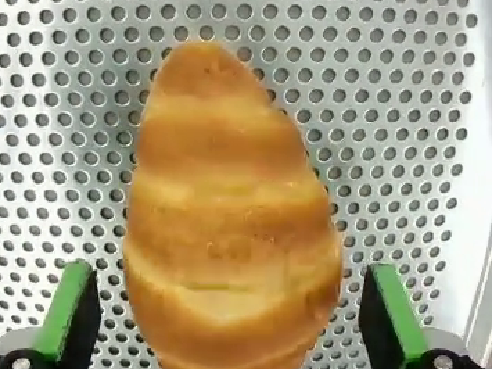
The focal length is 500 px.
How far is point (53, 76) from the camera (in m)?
0.160
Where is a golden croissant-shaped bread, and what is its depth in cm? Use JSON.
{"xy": [233, 251], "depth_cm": 13.0}
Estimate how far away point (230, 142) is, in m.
0.132
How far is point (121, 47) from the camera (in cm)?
15.8
